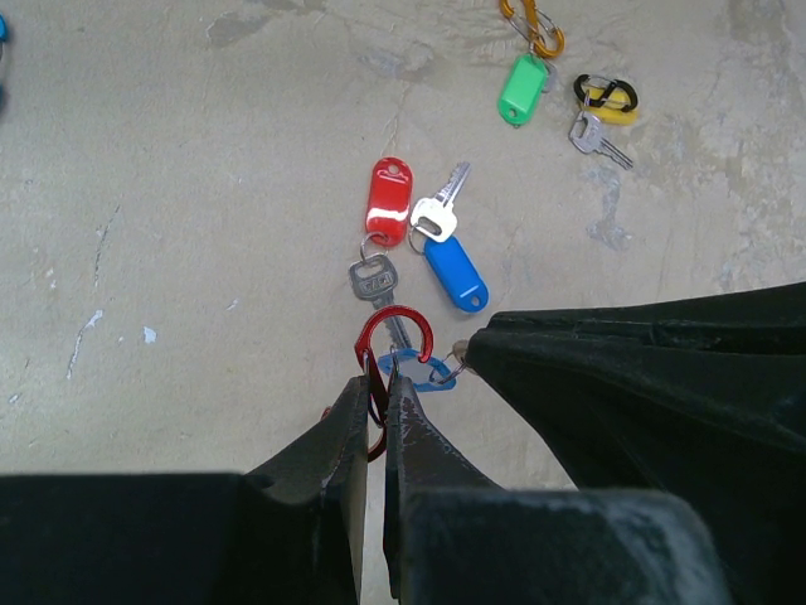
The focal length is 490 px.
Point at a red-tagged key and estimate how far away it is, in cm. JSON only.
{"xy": [393, 182], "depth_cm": 25.8}
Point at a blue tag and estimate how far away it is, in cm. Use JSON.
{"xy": [448, 261], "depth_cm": 26.4}
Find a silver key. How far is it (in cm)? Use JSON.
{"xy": [586, 135], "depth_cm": 31.3}
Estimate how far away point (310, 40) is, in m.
0.25
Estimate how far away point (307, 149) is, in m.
0.25
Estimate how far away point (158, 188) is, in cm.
21.9
